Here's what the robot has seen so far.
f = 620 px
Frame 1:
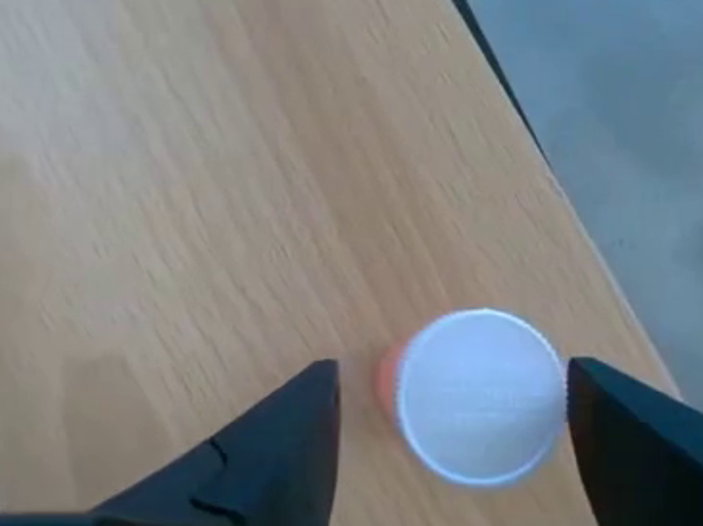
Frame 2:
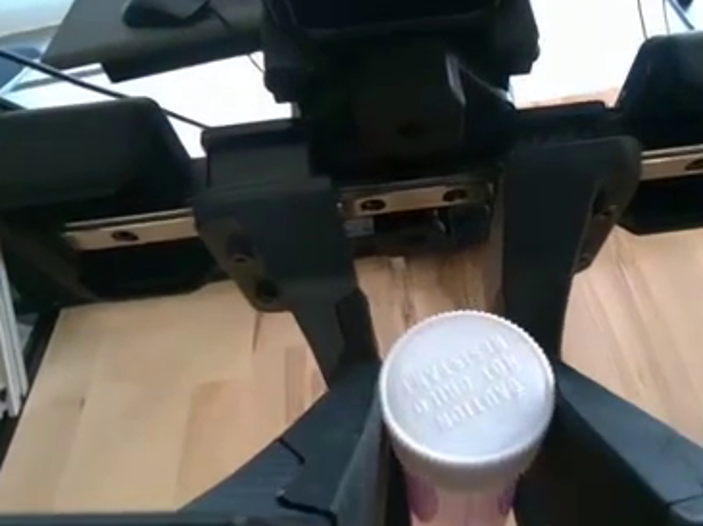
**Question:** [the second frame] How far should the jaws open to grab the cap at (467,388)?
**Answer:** 25 mm

